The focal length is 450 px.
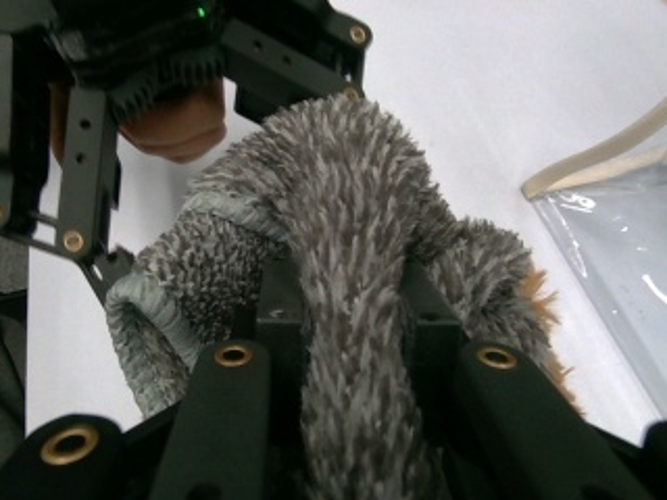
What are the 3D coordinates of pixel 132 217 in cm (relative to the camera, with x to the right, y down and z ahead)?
(-11.7, -1.9, 25.4)

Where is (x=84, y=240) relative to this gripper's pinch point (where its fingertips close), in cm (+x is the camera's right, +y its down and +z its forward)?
(-6.8, -0.9, 0.8)

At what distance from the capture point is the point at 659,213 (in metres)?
0.287

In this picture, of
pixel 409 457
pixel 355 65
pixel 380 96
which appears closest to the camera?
pixel 409 457

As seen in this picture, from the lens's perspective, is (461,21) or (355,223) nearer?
(355,223)

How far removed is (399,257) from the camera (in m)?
0.087

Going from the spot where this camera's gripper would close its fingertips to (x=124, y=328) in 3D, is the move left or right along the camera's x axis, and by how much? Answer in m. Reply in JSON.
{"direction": "left", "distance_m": 0.046}

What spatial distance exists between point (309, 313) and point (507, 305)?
0.048 metres

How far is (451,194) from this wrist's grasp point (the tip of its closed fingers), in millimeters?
189

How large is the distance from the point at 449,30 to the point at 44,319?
34.8cm

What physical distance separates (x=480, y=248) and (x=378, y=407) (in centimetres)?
4.7

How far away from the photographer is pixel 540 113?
1.062 feet

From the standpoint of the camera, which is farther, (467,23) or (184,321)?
(467,23)

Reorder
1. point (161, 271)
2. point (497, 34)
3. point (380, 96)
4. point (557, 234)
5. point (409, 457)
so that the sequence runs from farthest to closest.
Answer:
1. point (497, 34)
2. point (380, 96)
3. point (557, 234)
4. point (161, 271)
5. point (409, 457)

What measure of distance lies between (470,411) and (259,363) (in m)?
0.031

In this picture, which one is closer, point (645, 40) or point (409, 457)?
point (409, 457)

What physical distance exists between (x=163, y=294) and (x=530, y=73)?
33.9 cm

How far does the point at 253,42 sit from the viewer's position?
0.456 feet

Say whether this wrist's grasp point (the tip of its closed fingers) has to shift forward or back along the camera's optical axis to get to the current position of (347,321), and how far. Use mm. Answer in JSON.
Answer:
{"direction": "back", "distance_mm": 35}

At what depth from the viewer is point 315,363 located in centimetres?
7.5

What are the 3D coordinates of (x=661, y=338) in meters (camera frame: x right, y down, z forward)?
(0.167, 0.046, 0.246)

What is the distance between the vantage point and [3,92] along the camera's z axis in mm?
114

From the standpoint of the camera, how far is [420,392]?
0.256 feet

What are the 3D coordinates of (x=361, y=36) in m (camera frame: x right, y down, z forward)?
(0.009, -0.069, 0.146)

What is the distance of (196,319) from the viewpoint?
0.314 feet

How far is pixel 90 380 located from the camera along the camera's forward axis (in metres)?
0.208

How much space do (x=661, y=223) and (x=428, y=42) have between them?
0.201 meters
